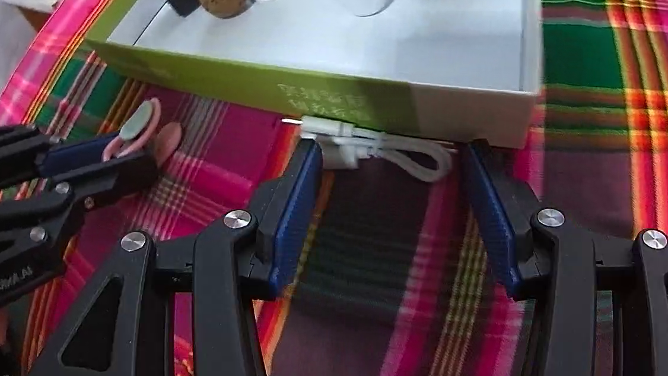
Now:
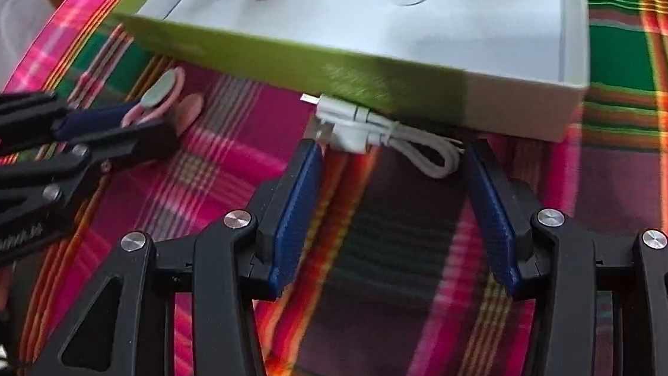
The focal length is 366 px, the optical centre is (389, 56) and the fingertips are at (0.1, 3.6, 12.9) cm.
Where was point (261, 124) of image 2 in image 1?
[229, 145]
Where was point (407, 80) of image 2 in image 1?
[361, 94]
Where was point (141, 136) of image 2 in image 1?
[121, 170]
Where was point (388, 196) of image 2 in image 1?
[351, 210]
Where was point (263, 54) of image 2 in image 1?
[226, 75]
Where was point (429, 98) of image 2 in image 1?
[384, 111]
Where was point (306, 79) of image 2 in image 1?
[267, 97]
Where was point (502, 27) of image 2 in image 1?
[462, 33]
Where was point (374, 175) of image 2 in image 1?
[335, 190]
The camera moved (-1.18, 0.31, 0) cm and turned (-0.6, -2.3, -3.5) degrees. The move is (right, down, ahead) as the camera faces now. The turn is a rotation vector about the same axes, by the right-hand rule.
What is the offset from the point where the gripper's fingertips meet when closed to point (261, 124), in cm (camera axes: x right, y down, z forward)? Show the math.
Match in image 1: (229, 145)
Lens distortion: too large to triangulate
Depth ≈ 15.1 cm
Right of the camera ≈ -5.6 cm
Down from the camera ≈ 3.0 cm
From the fingertips = (right, down, depth) − fingertips = (-5.6, 3.0, 15.1) − (0.1, 3.6, 12.9) = (-5.7, -0.6, 2.2) cm
If I closed now, would that point be between the fingertips? no
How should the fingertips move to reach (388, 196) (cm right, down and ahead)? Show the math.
Match in image 1: (351, 210)
Lens distortion: too large to triangulate
Depth ≈ 12.3 cm
Right of the camera ≈ 0.0 cm
Down from the camera ≈ 5.0 cm
From the fingertips = (right, down, depth) − fingertips = (0.0, 5.0, 12.3) − (0.1, 3.6, 12.9) = (-0.1, 1.4, -0.6) cm
If I closed now, would that point be between the fingertips? maybe
